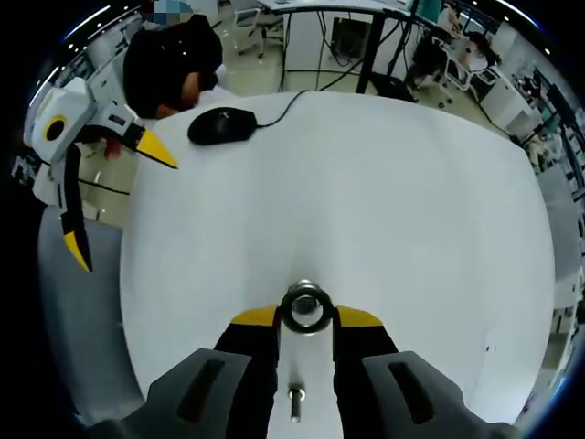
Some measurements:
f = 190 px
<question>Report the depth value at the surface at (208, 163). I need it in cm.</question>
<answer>About 24.0 centimeters.</answer>
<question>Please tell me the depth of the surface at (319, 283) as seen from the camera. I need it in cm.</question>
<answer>Estimated at 19.7 centimeters.</answer>
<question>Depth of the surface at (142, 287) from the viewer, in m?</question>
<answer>Maybe 0.190 meters.</answer>
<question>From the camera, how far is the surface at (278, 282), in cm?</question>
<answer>Close to 19.7 centimeters.</answer>
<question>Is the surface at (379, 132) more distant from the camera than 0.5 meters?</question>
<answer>No.</answer>
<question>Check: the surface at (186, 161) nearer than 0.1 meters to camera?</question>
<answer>No.</answer>
